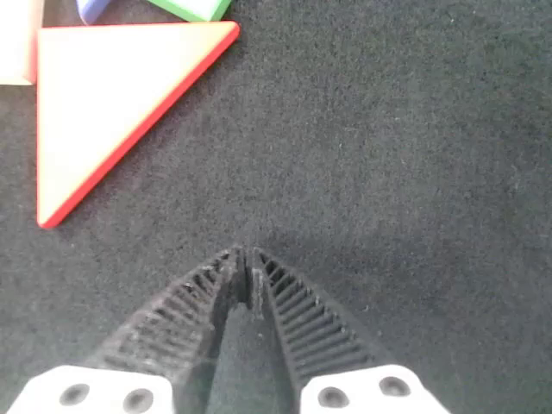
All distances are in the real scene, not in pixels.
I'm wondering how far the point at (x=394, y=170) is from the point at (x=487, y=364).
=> Roughly 73 mm.
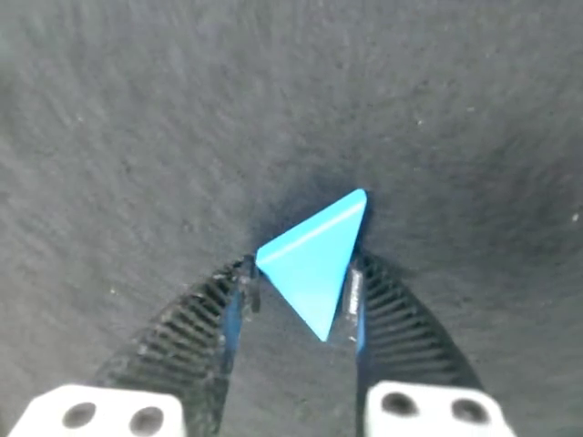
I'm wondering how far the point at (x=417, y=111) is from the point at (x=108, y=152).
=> Roughly 78 mm.
